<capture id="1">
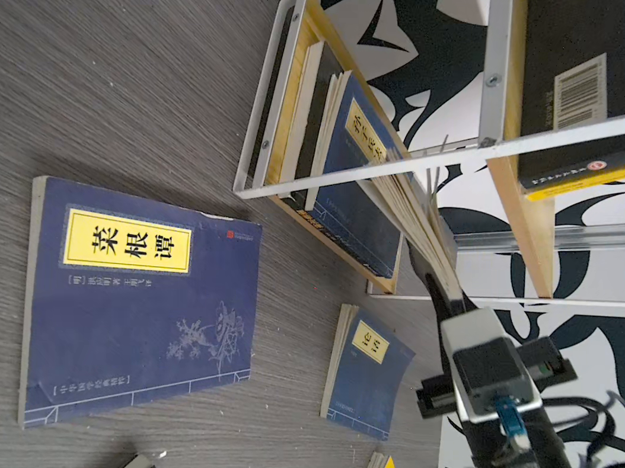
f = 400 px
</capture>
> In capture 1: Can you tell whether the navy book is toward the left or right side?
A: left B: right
A
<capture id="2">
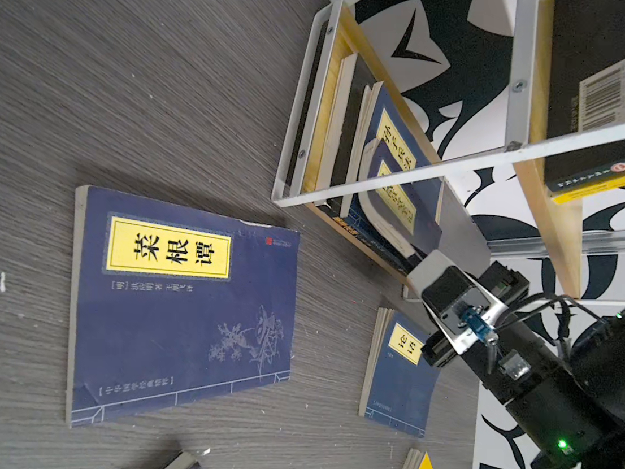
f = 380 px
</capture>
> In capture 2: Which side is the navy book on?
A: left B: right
A
